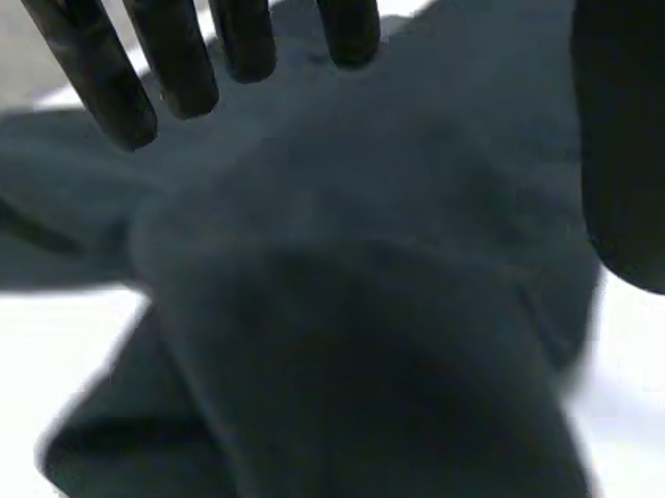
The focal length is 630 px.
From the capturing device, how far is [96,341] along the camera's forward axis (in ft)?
1.08

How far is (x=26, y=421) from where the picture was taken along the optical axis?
11.74 inches

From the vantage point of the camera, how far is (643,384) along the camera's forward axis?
0.23 metres

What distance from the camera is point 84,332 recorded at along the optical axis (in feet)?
1.12

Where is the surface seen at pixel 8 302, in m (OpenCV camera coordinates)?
(-0.198, 0.032, 0.384)

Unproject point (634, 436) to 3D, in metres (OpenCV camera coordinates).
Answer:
(0.104, 0.065, 0.216)

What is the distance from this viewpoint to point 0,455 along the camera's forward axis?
28.5 cm

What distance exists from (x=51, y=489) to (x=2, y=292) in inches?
6.93

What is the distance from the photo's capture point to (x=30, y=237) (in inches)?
16.78

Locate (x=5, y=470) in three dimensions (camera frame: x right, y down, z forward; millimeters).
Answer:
(-143, 97, 277)

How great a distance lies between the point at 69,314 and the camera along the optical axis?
0.36 meters

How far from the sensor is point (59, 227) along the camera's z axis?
1.359 feet

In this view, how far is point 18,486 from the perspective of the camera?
27.0 cm
